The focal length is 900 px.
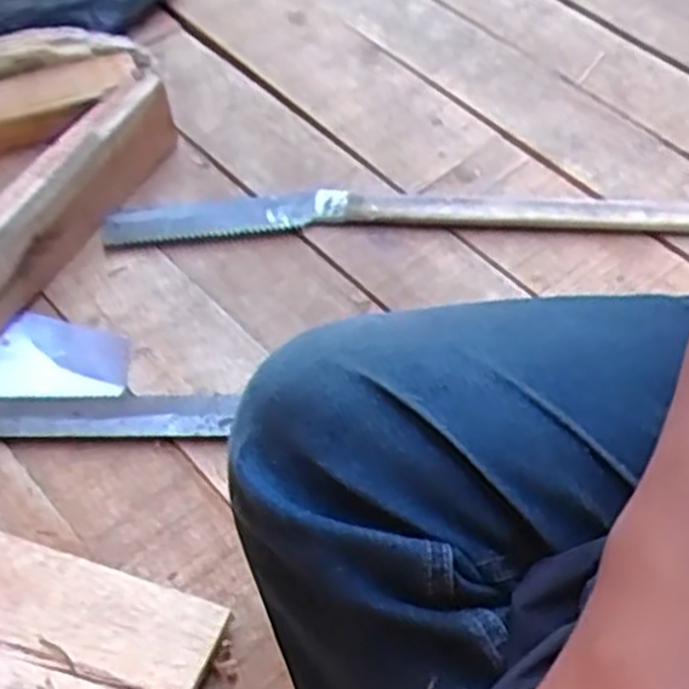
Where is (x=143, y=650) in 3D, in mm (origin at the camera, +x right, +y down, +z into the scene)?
(-114, 174, 502)

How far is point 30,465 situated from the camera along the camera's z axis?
2.015 ft

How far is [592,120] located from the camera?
808mm

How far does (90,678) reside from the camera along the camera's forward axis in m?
0.496

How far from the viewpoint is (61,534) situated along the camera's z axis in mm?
576

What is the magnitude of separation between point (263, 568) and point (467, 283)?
1.224ft

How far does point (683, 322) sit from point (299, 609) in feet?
0.693

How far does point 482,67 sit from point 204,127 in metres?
0.260

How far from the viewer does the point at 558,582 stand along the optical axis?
1.085 ft

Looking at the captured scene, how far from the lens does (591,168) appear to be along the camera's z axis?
2.523 ft

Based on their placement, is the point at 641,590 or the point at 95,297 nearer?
the point at 641,590

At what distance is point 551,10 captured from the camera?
0.918 metres

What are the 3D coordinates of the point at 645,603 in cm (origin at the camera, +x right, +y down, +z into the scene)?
(8.7, 7.4, 24.8)

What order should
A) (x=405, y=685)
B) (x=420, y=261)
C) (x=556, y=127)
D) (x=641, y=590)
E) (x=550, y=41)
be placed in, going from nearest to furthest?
(x=641, y=590), (x=405, y=685), (x=420, y=261), (x=556, y=127), (x=550, y=41)

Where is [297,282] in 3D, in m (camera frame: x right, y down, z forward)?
(-0.035, -0.046, 0.712)

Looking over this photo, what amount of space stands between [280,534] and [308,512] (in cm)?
1.6

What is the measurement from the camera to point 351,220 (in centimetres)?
74.6

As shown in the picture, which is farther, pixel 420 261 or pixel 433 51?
pixel 433 51

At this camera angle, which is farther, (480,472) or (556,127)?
(556,127)

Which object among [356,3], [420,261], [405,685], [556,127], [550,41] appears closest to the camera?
[405,685]

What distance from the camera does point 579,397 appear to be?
1.197ft

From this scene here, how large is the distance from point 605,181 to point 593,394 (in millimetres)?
435

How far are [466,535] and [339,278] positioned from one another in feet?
1.299
